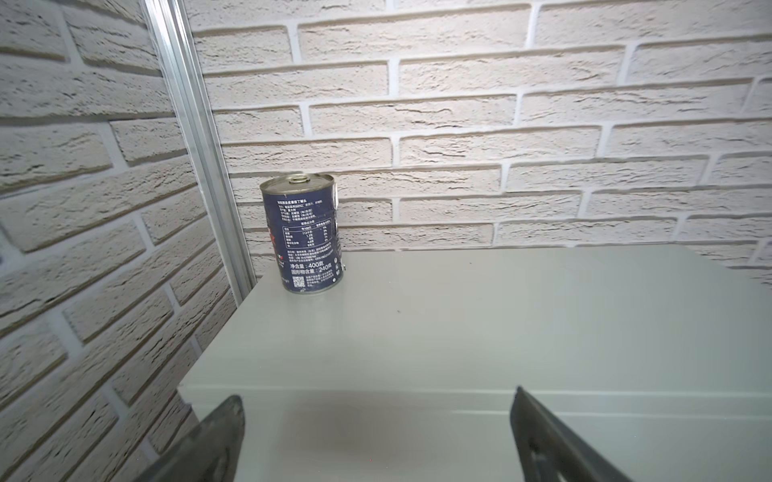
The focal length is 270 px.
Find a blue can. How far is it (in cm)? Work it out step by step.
Position in the image: (298, 196)
Edges: (271, 239), (337, 226)
Span in pixels = √((337 − 271)² + (239 − 226)²) = 67 px
Actual span ≈ 6.7 cm
Depth = focal length × actual span / span in pixels = 270 × 6.7 / 67 = 27.0 cm
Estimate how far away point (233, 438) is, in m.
0.084
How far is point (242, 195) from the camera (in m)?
0.484
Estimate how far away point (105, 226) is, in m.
0.293
